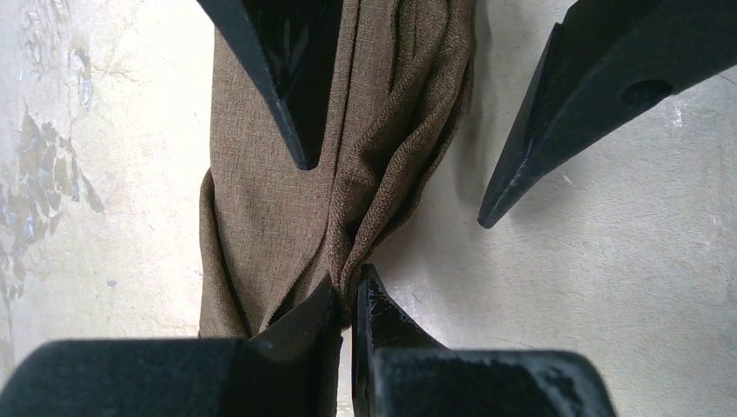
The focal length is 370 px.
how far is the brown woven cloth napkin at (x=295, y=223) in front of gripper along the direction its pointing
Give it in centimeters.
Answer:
4.2 cm
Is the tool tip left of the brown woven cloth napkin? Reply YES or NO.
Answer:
NO
